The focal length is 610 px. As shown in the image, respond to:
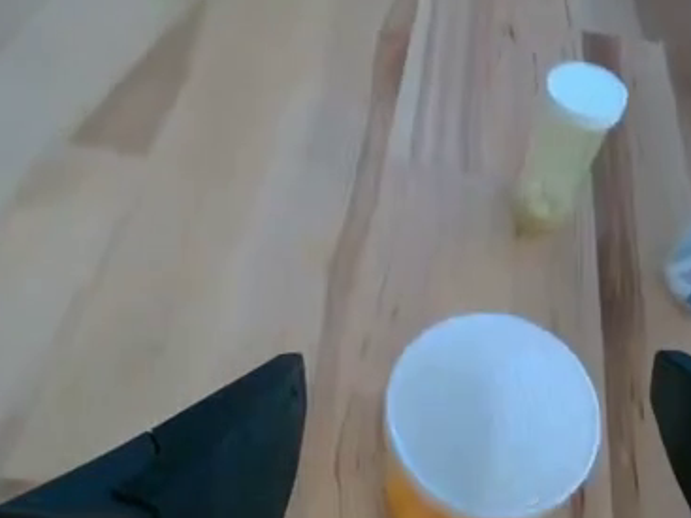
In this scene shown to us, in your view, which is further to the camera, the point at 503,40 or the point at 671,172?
the point at 503,40

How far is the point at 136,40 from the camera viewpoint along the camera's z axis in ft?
0.983

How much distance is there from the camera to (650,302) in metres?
0.213

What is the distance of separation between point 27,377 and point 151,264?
0.052 m

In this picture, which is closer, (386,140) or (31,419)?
(31,419)

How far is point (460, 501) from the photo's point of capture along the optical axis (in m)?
0.111

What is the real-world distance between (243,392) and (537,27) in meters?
0.288

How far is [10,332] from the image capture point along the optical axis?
0.210 metres

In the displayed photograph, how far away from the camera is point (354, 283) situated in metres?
0.220

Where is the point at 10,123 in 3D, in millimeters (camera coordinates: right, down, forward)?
(-134, -54, 266)

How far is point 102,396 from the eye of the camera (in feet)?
0.643

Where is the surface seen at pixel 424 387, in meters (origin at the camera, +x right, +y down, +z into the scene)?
(0.017, 0.027, 0.124)

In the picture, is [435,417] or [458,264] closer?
[435,417]

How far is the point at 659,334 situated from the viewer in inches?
8.06

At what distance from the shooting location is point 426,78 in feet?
0.942

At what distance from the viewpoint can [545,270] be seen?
222 mm

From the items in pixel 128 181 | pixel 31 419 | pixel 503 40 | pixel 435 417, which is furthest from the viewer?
pixel 503 40

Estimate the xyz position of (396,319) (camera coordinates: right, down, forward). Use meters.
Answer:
(0.018, 0.021, 0.210)

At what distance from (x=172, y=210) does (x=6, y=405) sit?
85mm

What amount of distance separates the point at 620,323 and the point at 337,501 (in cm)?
11.6

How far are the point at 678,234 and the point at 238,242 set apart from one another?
17.4 centimetres

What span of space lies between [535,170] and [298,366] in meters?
0.145

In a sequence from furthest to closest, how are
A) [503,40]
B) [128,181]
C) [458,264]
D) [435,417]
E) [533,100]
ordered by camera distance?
[503,40], [533,100], [128,181], [458,264], [435,417]
